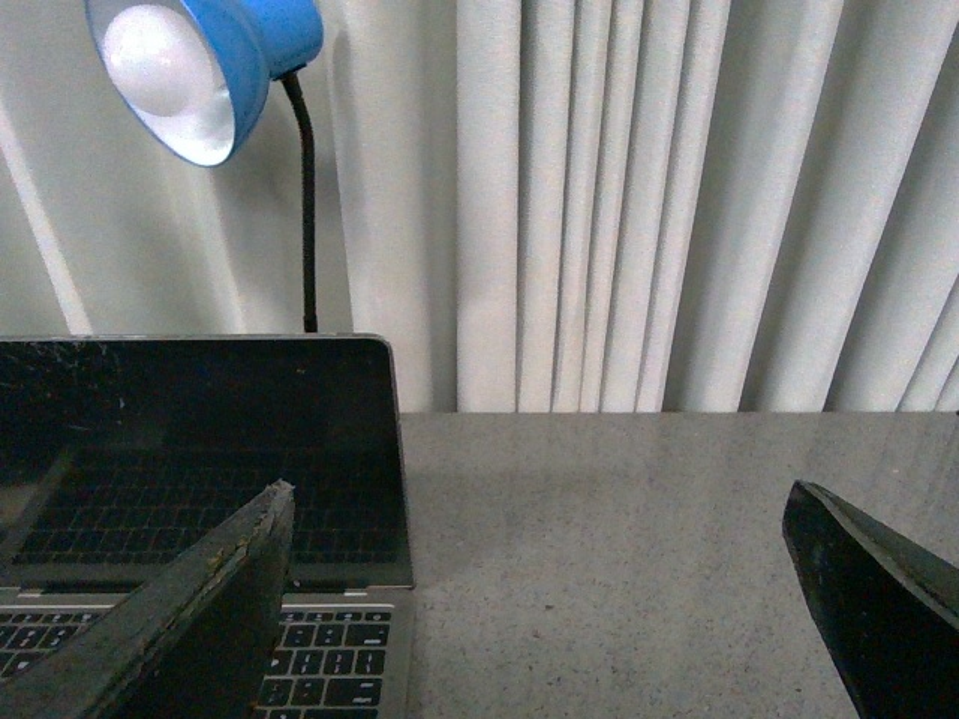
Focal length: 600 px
**Question:** What's the distance from the claw tips to the laptop?
**Answer:** 11.5 in.

